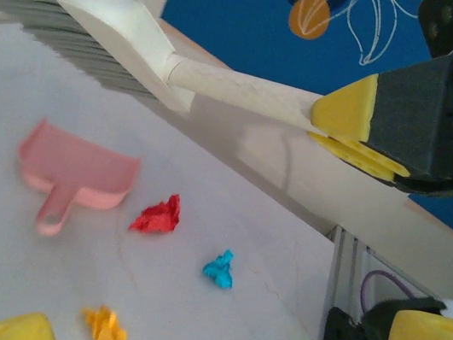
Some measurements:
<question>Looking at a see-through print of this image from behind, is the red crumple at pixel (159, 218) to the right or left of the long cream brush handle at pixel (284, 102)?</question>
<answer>right</answer>
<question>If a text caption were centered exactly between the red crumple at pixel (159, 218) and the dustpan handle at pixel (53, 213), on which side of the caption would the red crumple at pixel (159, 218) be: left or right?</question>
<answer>right</answer>
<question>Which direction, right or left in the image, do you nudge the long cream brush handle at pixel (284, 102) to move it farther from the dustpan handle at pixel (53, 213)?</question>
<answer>right</answer>
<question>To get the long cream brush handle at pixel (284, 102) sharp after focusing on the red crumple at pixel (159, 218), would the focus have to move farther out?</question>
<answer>no</answer>
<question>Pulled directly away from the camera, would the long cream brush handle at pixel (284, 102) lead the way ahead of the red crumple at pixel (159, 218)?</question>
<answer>no</answer>
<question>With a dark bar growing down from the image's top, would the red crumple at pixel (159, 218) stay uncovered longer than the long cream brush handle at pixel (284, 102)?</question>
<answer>yes</answer>
